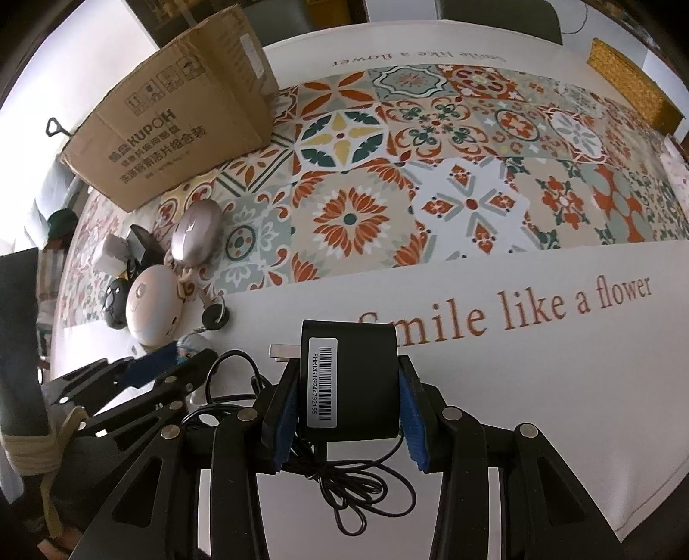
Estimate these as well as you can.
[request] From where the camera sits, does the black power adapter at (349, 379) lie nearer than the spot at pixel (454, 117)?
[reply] Yes
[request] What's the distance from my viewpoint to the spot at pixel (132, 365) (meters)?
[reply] 0.124m
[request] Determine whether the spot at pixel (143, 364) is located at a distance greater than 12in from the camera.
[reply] No
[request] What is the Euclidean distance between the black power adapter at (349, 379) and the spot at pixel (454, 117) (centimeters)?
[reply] 25.0cm
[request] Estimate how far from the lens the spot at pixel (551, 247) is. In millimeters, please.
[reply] 150mm
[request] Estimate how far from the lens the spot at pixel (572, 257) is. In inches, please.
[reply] 5.7in
